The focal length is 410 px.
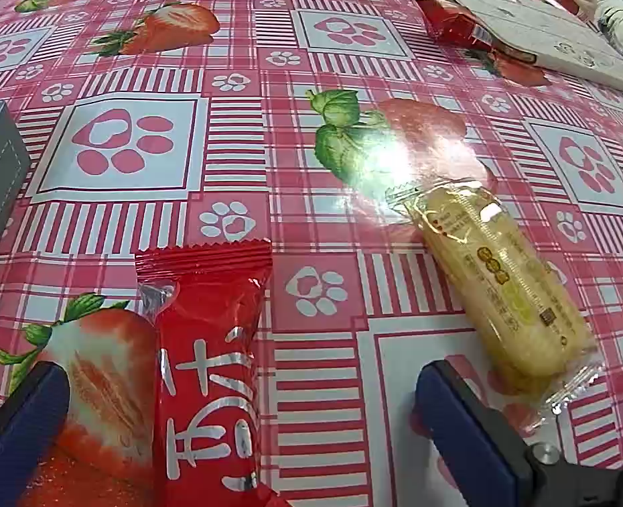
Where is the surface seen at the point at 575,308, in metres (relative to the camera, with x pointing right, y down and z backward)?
(0.096, 0.019, -0.125)

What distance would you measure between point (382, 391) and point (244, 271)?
53mm

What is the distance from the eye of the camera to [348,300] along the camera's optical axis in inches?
5.15

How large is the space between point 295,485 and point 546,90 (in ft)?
0.96

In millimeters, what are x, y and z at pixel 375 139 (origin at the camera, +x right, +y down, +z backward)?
(30, -50, -179)

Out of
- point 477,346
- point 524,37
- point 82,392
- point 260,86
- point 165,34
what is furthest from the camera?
point 524,37

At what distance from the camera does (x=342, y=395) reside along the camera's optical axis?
0.11 m

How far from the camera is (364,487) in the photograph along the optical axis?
3.86 inches

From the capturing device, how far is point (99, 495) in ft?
0.28

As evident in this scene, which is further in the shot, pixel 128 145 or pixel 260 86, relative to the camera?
pixel 260 86

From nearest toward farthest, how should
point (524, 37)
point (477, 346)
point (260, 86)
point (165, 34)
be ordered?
point (477, 346), point (260, 86), point (165, 34), point (524, 37)

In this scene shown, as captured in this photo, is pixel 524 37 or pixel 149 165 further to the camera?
pixel 524 37

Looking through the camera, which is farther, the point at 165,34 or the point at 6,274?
the point at 165,34

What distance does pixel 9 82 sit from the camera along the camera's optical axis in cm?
18.1

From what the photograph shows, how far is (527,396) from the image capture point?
11.8cm

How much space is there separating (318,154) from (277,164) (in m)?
0.02

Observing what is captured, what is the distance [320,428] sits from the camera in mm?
106

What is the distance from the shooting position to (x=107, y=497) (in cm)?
8.4

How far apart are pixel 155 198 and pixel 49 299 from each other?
0.176 ft

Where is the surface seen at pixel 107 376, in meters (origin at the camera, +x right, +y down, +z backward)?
(-0.057, 0.036, -0.104)

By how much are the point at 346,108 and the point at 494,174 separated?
7.7 centimetres

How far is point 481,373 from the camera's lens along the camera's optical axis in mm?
122

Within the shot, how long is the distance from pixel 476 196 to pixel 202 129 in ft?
0.38
